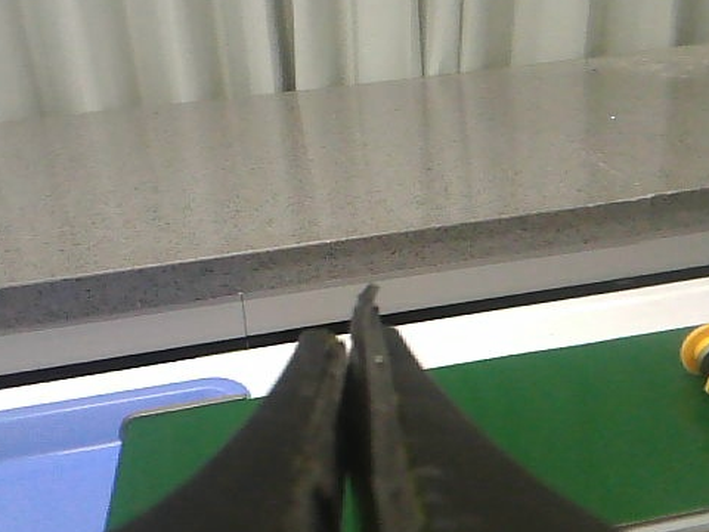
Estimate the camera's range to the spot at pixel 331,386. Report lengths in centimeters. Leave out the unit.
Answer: 10.3
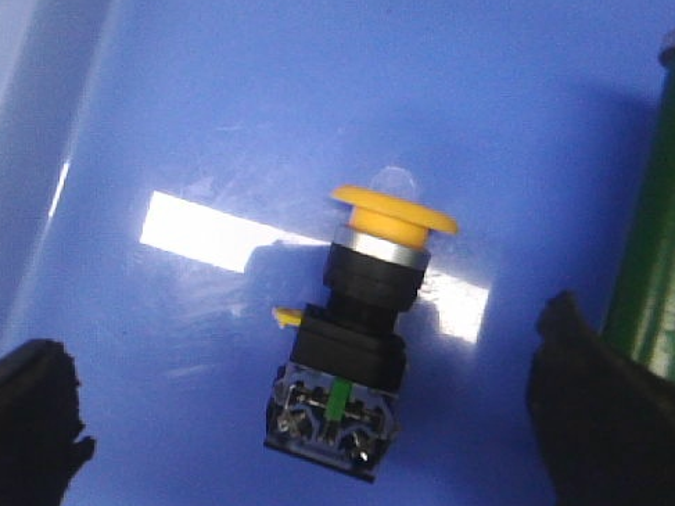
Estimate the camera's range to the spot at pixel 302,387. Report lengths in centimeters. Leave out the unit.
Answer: 19.6
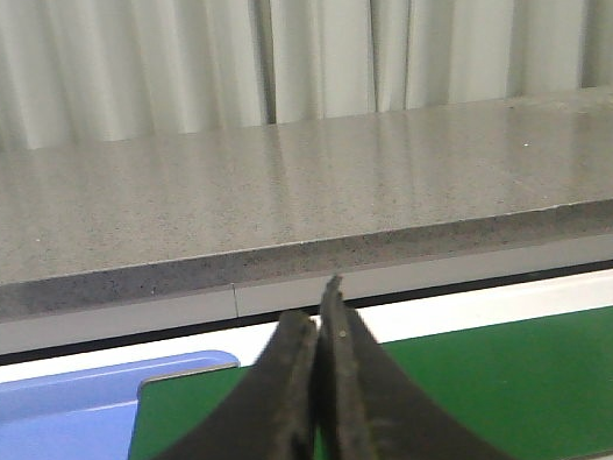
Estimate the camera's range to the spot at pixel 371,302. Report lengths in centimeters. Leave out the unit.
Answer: 67.5
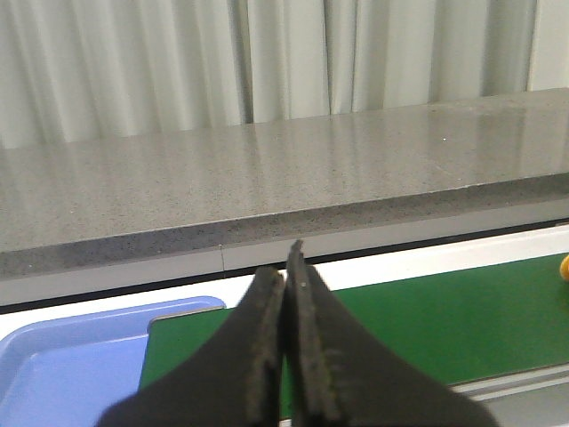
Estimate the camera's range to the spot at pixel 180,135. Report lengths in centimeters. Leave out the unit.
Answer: 116.1
